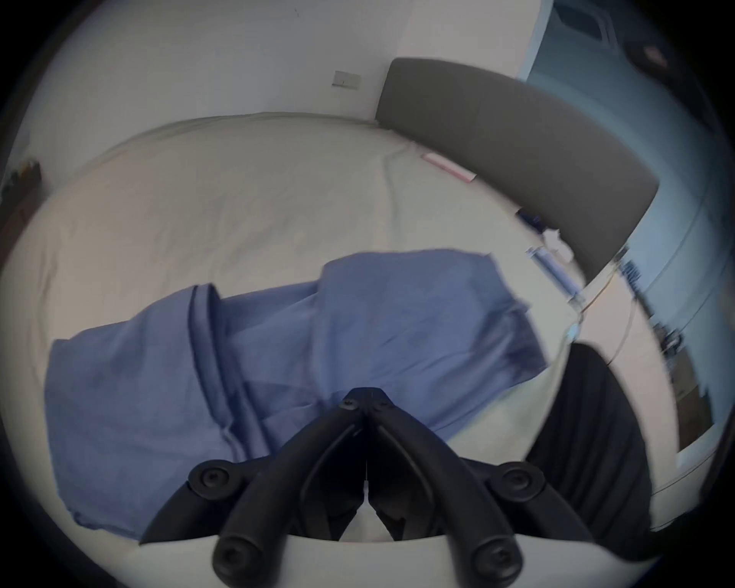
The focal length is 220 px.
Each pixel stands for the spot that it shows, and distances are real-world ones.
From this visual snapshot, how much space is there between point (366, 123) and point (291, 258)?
4.164 ft

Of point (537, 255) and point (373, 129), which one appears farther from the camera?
point (373, 129)

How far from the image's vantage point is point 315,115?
87.6 cm

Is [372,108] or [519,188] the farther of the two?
[372,108]

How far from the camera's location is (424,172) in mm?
552

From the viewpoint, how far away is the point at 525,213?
60.8cm

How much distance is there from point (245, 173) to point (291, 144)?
229 millimetres

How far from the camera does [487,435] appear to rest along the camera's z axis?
6.09 inches

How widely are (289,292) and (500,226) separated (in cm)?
52.8

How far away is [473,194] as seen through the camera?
57.1 centimetres

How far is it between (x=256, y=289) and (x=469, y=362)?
19.5 centimetres

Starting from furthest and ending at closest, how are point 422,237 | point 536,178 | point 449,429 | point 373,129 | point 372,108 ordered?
point 372,108 → point 373,129 → point 536,178 → point 422,237 → point 449,429

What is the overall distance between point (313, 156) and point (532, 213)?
76.1cm

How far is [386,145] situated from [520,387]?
2.677 ft

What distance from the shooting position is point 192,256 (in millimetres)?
167

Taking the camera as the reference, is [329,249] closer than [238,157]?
Yes

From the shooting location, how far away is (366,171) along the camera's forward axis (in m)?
0.412

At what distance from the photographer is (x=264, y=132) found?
1.607 ft

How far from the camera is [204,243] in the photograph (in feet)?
0.595

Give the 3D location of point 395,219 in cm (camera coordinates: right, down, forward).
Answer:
(4.1, -11.1, 30.7)

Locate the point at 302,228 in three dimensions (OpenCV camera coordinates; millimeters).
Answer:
(-75, -76, 236)

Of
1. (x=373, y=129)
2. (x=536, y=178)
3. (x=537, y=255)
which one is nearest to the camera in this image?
(x=537, y=255)

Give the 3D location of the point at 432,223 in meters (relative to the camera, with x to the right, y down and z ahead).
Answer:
(0.107, -0.118, 0.338)
